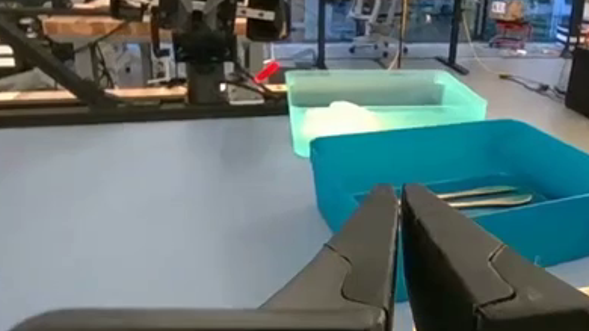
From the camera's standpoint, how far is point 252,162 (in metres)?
0.591

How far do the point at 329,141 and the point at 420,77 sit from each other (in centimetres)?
33.3

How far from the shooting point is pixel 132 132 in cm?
68.4

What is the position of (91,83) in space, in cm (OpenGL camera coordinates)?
(-27.7, 11.4, -71.1)

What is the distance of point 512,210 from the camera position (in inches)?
13.53

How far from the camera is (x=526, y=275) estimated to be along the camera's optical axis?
6.4 centimetres

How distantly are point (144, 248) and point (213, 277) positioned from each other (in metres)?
0.074

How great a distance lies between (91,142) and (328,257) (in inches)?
24.93

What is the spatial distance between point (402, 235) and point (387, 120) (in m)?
0.514

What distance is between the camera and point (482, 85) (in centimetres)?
415.3

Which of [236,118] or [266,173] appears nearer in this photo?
[266,173]

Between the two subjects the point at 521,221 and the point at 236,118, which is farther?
the point at 236,118

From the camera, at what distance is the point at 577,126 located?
320.6cm

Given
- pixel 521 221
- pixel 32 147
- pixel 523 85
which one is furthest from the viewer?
pixel 523 85

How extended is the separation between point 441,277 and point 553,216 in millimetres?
335

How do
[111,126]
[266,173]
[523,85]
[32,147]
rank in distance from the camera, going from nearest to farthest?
[266,173], [32,147], [111,126], [523,85]

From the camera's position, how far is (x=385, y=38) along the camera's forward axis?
505.4 cm

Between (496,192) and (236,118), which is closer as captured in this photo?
(496,192)

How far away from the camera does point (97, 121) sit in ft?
2.360

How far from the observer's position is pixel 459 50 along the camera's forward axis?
16.381 feet

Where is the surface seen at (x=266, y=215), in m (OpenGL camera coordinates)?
(-0.025, -0.046, -0.478)

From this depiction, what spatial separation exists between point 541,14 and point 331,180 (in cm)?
524.0

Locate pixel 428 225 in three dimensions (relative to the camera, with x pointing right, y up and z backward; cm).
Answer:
(2.3, -1.0, -8.3)
